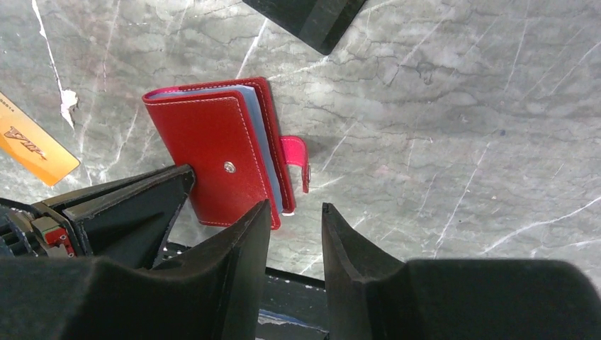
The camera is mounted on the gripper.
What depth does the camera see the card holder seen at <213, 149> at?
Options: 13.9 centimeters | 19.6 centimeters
19.6 centimeters
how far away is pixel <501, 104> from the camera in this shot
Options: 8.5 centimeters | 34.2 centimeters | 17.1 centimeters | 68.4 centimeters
17.1 centimeters
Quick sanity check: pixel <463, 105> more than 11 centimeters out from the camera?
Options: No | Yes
Yes
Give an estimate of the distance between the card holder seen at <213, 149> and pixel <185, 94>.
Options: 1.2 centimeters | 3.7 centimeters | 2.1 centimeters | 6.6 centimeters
3.7 centimeters
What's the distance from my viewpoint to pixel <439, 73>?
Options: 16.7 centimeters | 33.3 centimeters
16.7 centimeters
